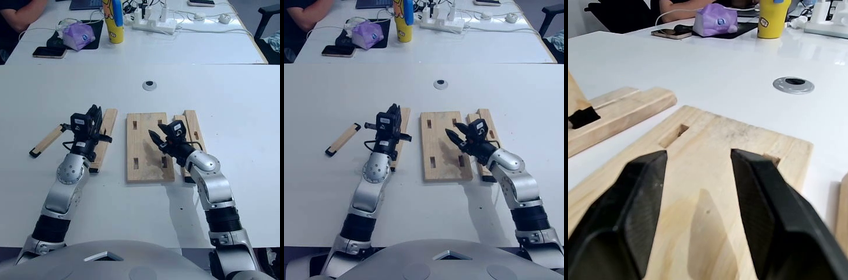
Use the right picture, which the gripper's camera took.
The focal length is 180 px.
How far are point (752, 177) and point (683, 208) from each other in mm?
61

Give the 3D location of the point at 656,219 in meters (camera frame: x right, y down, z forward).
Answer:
(-0.024, 0.037, 0.079)

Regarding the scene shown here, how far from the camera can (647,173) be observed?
69 mm

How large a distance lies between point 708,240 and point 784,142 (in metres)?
0.105

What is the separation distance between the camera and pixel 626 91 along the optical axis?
0.249 m

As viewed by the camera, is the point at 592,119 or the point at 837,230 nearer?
the point at 837,230

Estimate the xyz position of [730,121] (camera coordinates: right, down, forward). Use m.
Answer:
(0.022, -0.019, 0.184)

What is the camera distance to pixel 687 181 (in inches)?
4.99

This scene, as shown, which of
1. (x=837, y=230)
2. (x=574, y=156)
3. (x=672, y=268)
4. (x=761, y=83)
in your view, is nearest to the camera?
(x=672, y=268)

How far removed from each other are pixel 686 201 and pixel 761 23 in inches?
22.91

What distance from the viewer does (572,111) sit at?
0.169 m

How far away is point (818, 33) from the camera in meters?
0.576

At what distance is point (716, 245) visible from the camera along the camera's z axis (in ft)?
0.316

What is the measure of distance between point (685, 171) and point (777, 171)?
0.253ft

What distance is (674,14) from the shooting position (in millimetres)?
858

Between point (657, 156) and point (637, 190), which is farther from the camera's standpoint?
point (657, 156)

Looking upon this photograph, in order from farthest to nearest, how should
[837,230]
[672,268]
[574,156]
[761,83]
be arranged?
[761,83], [574,156], [837,230], [672,268]

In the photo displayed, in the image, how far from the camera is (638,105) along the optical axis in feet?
0.714

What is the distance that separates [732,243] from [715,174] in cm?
4.8

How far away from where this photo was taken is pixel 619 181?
2.52 inches

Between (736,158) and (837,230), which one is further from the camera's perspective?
(837,230)

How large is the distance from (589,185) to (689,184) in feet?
0.241

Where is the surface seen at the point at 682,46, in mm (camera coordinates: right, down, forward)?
(-71, -258, 500)
